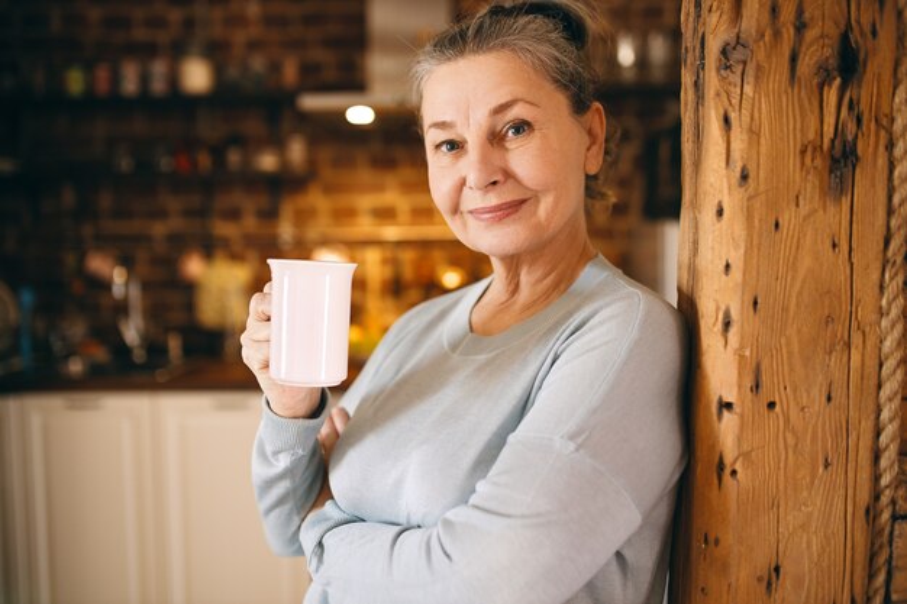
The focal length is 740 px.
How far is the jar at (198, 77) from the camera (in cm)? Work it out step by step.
Opposite edges: (196, 54), (196, 95)
Real size ≈ 17.2 cm
Apparent size = 95 − 54 = 41 px
Depth = focal length × real size ÷ apparent size = 740 × 17.2 ÷ 41 = 310.4 cm
